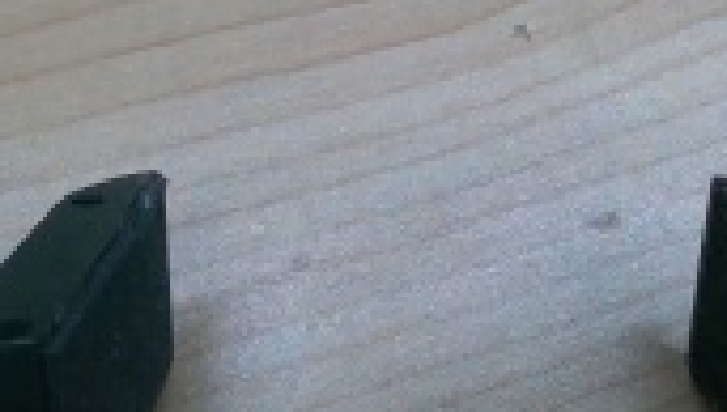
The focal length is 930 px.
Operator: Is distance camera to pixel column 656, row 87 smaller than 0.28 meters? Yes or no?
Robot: yes
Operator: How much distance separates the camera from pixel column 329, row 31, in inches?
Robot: 5.3 inches
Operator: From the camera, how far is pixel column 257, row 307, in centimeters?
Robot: 11.5 centimeters
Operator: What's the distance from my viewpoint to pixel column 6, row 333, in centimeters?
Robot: 6.6 centimeters
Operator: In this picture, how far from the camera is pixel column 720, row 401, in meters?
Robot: 0.104 meters
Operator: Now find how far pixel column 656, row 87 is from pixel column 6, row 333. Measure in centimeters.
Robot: 9.7 centimeters
